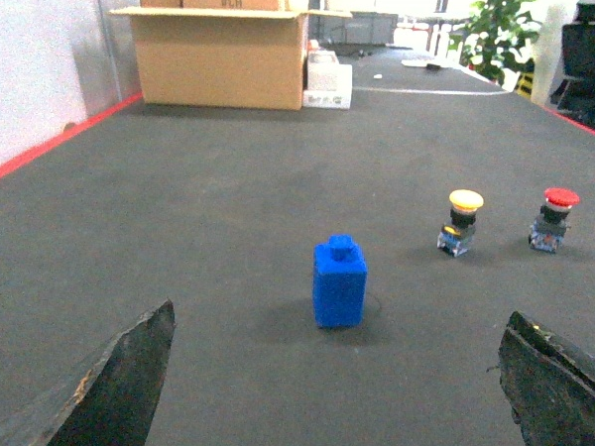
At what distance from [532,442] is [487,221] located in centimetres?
55.8

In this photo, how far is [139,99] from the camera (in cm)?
124.5

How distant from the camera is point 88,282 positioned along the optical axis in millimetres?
463

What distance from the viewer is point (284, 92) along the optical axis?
1.124 m

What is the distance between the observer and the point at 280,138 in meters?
0.940

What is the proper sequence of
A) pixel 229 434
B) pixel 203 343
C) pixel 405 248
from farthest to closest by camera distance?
1. pixel 405 248
2. pixel 203 343
3. pixel 229 434

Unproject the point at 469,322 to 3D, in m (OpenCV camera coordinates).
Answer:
(0.178, 0.103, 0.409)

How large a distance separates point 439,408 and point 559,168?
27.35 inches

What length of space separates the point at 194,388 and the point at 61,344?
145 millimetres

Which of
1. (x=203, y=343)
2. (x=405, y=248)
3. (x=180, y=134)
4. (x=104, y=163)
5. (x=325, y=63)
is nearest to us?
(x=203, y=343)

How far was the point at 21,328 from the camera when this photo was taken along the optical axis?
1.304ft

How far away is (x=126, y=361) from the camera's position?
3.11 inches

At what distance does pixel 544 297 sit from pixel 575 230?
19.6 cm

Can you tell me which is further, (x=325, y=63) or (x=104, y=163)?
(x=325, y=63)

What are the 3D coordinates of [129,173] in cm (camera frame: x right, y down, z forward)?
(-30.9, -9.0, 74.5)

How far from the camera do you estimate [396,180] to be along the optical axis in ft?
2.407

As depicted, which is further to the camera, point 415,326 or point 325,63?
point 325,63

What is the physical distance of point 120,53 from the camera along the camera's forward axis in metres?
1.230

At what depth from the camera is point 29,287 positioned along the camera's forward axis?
452 mm

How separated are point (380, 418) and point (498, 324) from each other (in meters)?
0.175

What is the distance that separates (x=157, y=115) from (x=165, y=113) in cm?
2.7

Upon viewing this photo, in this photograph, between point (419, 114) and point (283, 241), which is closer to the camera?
point (283, 241)

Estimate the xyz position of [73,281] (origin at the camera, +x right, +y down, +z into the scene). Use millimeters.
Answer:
(-258, 68, 464)
